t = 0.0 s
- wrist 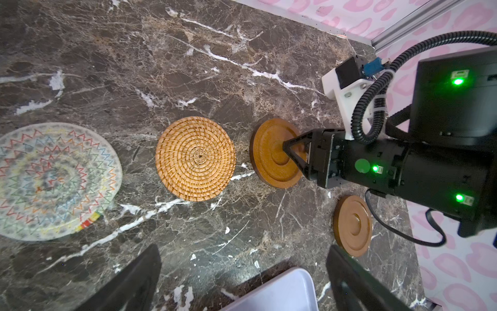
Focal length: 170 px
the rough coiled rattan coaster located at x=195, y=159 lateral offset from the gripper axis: left 5.9 cm
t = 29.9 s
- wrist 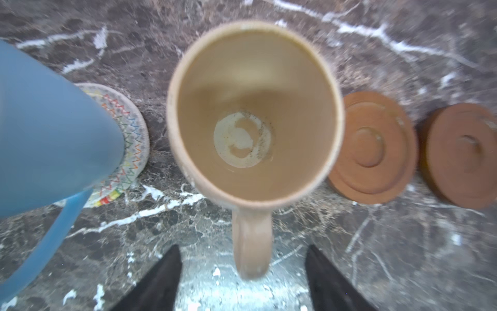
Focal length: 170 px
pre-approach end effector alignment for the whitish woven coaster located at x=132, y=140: left 9.9 cm, then up 2.7 cm
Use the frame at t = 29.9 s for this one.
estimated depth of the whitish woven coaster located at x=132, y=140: 16.1 cm
